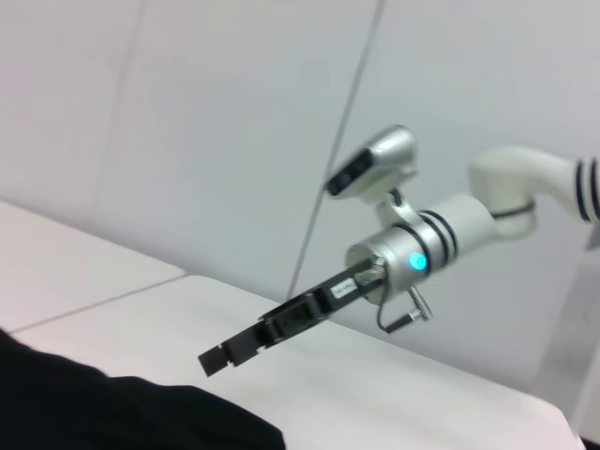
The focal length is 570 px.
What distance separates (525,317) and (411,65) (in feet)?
1.31

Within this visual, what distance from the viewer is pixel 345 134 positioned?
2.831 feet

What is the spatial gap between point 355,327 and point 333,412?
0.31 meters

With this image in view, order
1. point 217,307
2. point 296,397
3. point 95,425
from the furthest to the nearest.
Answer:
point 217,307
point 296,397
point 95,425

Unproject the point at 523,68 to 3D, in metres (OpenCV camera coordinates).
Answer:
(0.318, -0.220, 0.798)

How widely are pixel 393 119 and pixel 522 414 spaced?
1.426 ft

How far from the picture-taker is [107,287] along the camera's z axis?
73.4 centimetres

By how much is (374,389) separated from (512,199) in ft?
0.86

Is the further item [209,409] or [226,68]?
[226,68]

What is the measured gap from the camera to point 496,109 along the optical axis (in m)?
0.81

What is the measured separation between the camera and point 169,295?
2.536 ft

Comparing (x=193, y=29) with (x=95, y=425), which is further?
(x=193, y=29)

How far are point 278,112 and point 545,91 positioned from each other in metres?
0.38

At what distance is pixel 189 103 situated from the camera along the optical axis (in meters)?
0.91

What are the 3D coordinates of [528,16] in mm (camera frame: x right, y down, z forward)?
(320, -289, 788)

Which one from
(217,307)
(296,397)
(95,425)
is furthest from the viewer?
(217,307)

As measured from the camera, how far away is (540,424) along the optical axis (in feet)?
2.28

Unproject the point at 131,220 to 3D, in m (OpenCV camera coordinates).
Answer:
(-0.271, -0.012, 0.958)

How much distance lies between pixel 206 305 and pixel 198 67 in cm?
37.9

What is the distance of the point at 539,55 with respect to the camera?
791 mm

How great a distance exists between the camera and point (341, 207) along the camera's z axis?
2.883 ft

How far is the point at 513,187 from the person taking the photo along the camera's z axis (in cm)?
56.1
